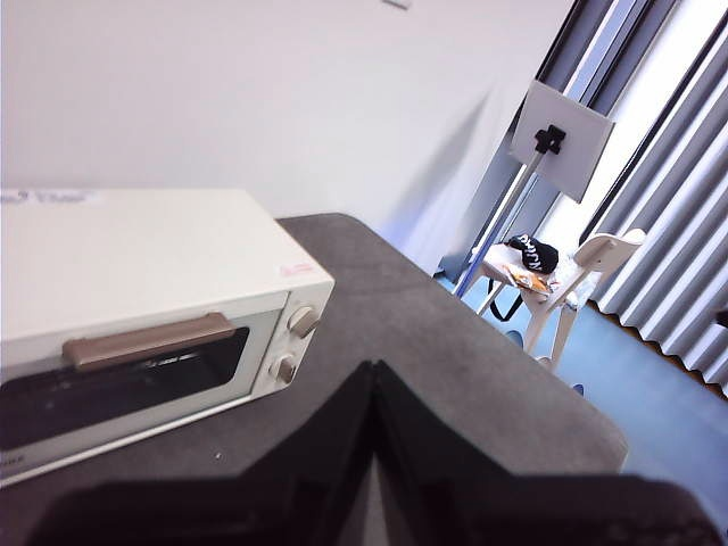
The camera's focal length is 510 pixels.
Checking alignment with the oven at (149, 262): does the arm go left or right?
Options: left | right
left
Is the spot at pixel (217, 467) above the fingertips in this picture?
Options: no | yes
no
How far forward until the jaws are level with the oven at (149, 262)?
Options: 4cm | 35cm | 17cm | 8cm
35cm
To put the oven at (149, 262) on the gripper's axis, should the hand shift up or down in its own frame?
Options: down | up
down
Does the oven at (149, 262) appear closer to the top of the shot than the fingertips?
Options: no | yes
yes
